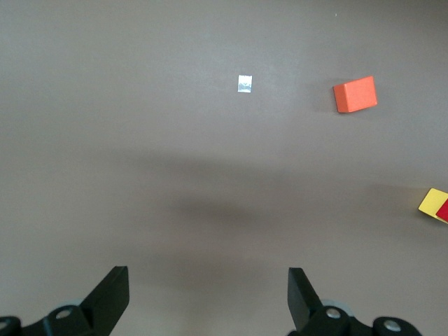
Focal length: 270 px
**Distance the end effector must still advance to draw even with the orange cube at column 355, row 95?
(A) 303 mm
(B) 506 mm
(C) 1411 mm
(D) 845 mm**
(A)

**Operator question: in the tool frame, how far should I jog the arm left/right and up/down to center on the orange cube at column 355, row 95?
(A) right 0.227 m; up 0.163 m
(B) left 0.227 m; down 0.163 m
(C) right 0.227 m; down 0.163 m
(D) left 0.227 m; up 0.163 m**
(A)

